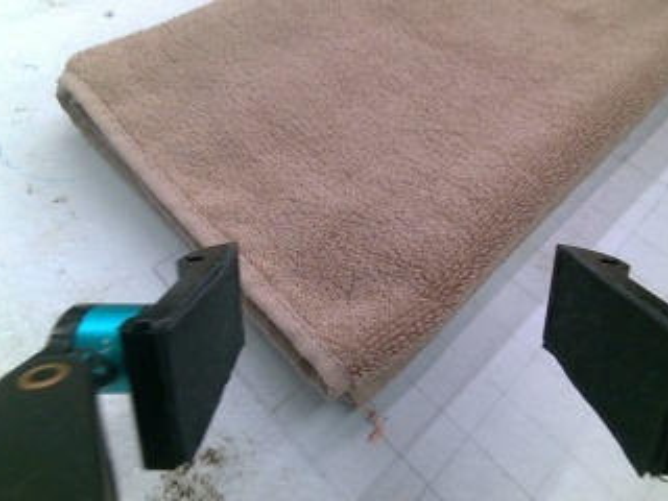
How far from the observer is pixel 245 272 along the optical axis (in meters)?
0.142

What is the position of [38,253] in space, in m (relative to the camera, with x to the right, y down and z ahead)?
(-0.110, 0.001, 0.172)

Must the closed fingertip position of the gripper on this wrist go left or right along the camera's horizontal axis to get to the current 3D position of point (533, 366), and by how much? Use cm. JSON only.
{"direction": "right", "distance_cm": 5.5}

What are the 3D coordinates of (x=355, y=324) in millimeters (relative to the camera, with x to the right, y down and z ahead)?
(6, 21, 131)

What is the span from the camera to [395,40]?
0.216 m

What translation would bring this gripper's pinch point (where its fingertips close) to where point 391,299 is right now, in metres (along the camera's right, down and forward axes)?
(0.004, 0.007, 0.025)

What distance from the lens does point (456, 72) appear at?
0.204 metres

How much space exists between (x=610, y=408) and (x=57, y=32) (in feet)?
1.000

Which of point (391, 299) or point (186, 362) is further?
point (391, 299)

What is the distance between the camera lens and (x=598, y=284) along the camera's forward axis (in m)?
0.083

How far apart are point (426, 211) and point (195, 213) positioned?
0.079 metres

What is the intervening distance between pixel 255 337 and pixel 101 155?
0.114m

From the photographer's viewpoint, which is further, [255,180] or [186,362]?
[255,180]

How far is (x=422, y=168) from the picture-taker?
0.170m

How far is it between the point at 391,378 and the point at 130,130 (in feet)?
0.434

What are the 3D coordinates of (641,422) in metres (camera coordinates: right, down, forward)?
(0.050, 0.028, 0.071)

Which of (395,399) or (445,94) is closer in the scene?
(395,399)

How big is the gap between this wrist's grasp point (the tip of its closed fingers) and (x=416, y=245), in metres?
0.039

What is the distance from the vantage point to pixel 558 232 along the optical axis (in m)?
0.186

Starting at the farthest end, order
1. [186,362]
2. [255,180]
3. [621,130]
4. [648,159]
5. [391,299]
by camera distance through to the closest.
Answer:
1. [648,159]
2. [621,130]
3. [255,180]
4. [391,299]
5. [186,362]

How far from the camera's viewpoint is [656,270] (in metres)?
0.177

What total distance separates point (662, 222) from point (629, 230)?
0.061 ft

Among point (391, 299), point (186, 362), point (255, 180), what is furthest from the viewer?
point (255, 180)

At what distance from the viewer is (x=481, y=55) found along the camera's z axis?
21.1cm

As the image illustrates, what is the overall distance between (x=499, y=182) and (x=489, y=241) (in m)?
0.026

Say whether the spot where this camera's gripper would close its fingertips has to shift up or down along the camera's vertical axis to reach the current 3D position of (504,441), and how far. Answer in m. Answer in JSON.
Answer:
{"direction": "down", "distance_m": 0.052}

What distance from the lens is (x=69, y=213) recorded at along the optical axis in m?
0.183
